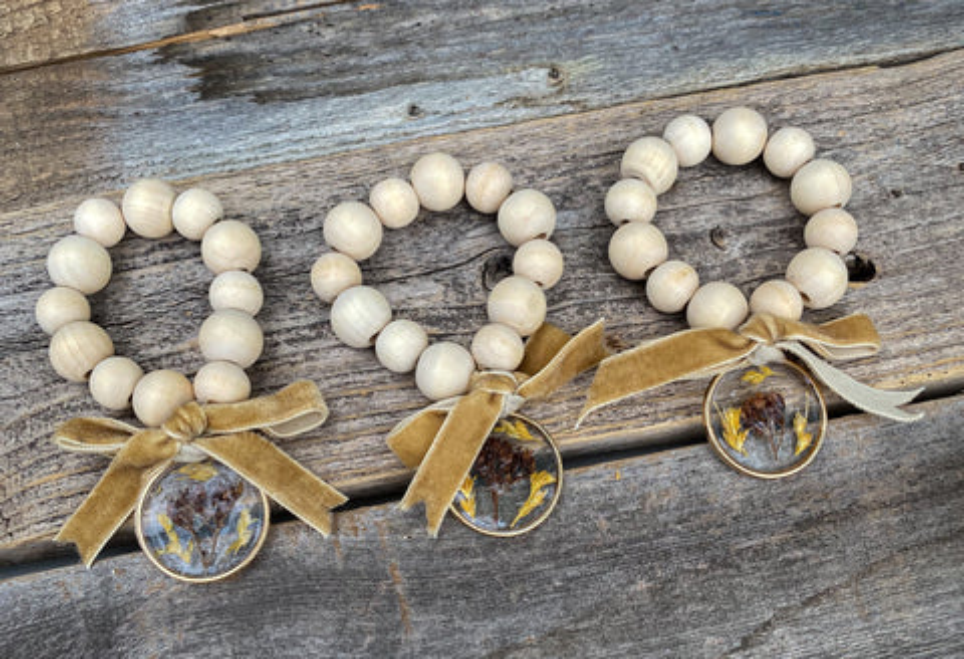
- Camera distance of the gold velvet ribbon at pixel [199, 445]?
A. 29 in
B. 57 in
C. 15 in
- C. 15 in
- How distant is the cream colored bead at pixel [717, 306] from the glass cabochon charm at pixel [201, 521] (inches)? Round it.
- 7 in
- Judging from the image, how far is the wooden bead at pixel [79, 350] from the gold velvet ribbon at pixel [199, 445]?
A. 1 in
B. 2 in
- B. 2 in
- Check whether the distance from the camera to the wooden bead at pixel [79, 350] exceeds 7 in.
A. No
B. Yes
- B. Yes
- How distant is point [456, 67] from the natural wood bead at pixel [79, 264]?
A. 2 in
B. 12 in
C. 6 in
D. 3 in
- C. 6 in
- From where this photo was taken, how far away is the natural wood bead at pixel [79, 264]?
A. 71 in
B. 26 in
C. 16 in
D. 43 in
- C. 16 in
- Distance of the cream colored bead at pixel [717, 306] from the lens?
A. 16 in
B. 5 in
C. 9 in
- A. 16 in
